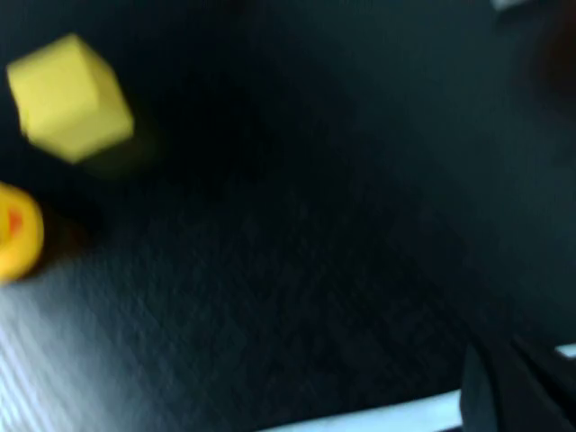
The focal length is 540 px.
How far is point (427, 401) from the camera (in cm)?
21.3
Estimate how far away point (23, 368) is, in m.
0.242
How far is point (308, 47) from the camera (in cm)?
25.1
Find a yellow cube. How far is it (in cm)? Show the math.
Pixel: (73, 107)
Edges: (20, 123), (115, 78)
Span in pixels = sqrt((115 - 20)^2 + (123 - 78)^2) = 105 px
Actual span: about 4.7 cm
Distance = focal length * actual span / span in pixels = 540 * 4.7 / 105 = 24.2 cm
